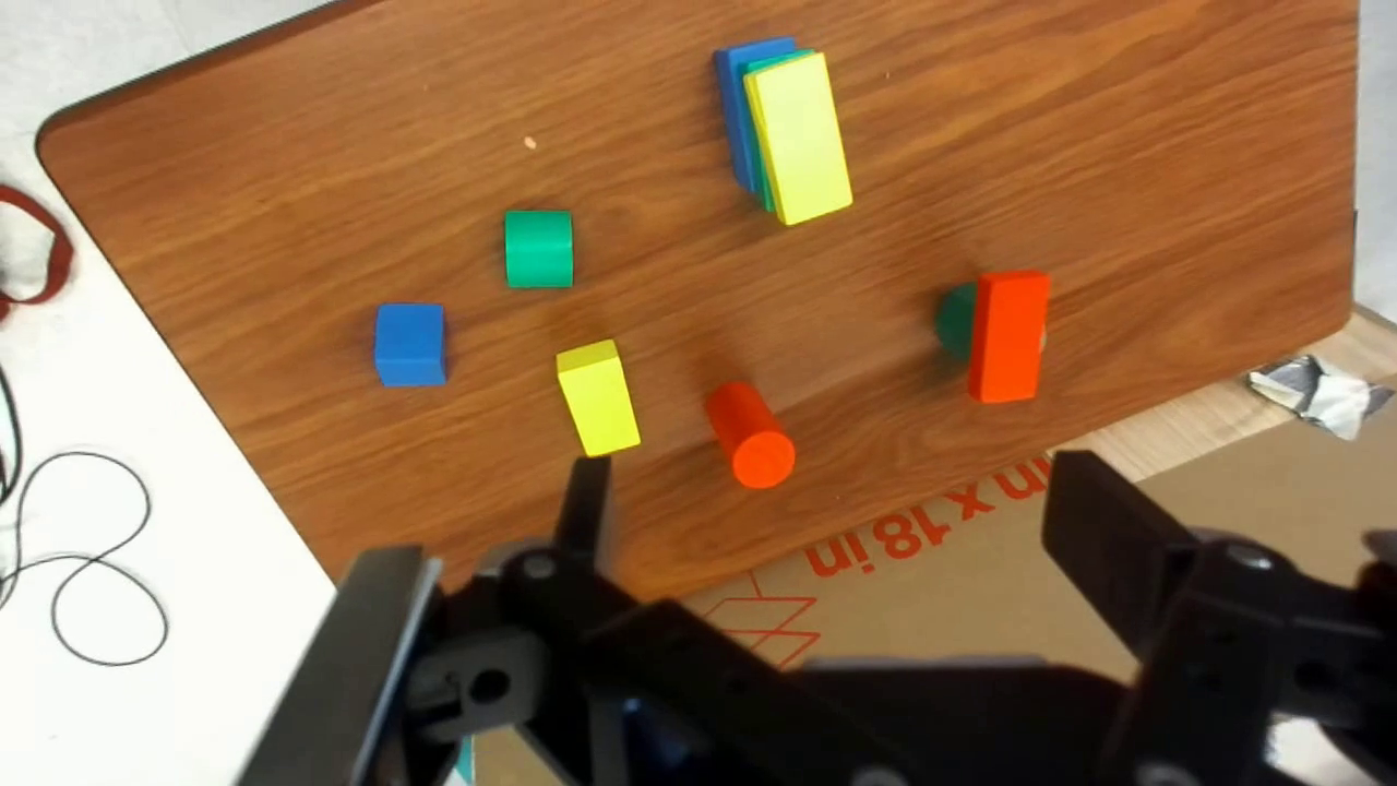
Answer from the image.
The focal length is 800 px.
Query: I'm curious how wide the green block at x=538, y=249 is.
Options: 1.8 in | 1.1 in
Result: 1.1 in
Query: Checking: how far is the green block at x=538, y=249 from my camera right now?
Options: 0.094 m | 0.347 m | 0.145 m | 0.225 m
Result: 0.347 m
